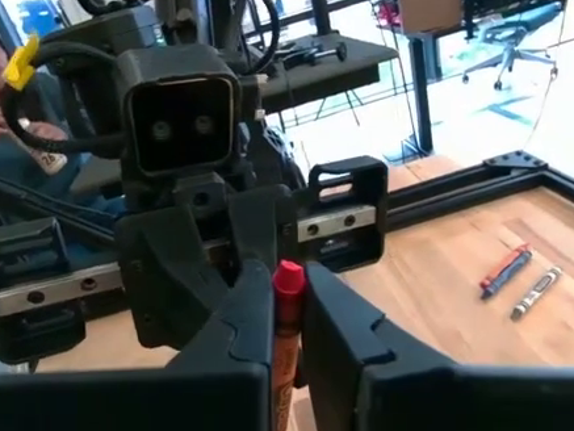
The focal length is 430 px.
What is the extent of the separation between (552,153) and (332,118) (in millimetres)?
1494

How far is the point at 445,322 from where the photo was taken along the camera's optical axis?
449 millimetres

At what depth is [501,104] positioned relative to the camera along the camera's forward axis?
310.2cm

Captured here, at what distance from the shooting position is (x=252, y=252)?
6.39 inches

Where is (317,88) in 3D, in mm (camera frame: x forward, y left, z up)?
(922, -63, 273)

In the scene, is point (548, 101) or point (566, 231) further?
point (548, 101)

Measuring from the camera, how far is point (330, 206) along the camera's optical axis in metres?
0.218

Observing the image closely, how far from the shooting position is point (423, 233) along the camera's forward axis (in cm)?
58.8

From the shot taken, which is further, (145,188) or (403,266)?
(403,266)

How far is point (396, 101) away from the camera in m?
3.277

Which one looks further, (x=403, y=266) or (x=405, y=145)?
(x=405, y=145)

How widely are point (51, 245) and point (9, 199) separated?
16.32 inches

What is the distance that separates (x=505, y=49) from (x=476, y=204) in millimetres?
3388

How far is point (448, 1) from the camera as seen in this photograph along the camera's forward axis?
201.7 cm

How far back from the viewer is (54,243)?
0.165m

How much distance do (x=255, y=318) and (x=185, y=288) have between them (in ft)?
0.255

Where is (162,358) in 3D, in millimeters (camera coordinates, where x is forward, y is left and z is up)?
(493, 147, -168)

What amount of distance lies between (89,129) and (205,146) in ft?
0.259

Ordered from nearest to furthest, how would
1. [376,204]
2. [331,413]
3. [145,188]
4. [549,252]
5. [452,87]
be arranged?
1. [331,413]
2. [145,188]
3. [376,204]
4. [549,252]
5. [452,87]

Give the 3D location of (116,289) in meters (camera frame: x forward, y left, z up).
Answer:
(0.177, 0.073, -0.032)

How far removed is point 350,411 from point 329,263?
159 mm

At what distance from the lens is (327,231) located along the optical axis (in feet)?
0.684

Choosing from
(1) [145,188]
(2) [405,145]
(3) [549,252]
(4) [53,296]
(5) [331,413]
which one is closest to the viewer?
(5) [331,413]
